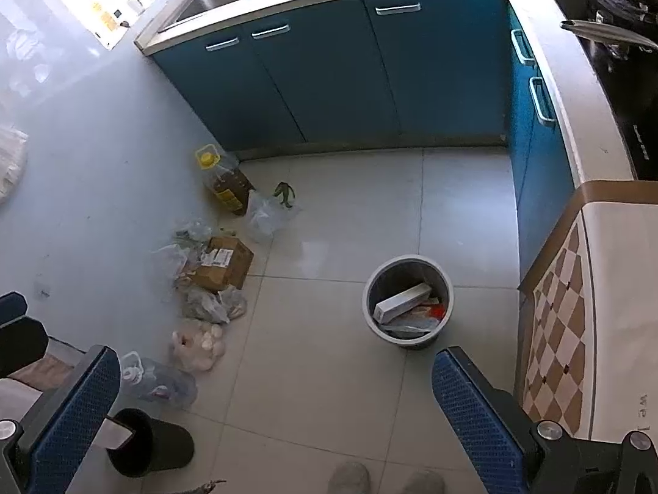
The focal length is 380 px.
3D distance between the grey round bin at 404,271 and the cardboard box at 224,263 (m): 0.69
estimated depth of the cardboard box at 224,263 (m): 1.45
the grey round bin at 404,271 distance to camera (m): 1.07
the cardboard box at 224,263 width (real) (m): 0.19
